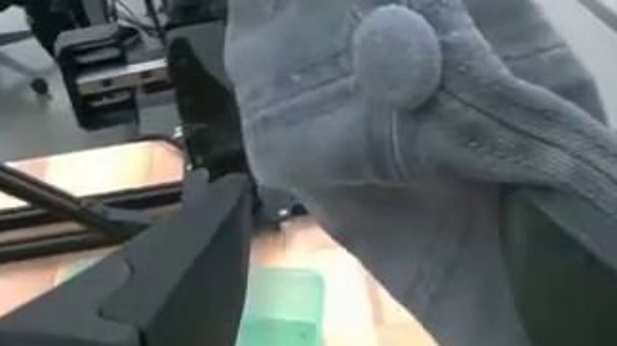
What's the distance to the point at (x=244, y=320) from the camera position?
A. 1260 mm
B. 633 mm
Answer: B.
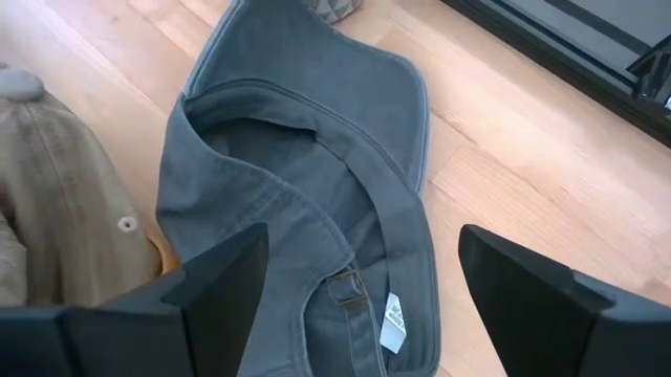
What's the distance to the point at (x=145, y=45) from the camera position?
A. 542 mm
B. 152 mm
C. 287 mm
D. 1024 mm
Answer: C.
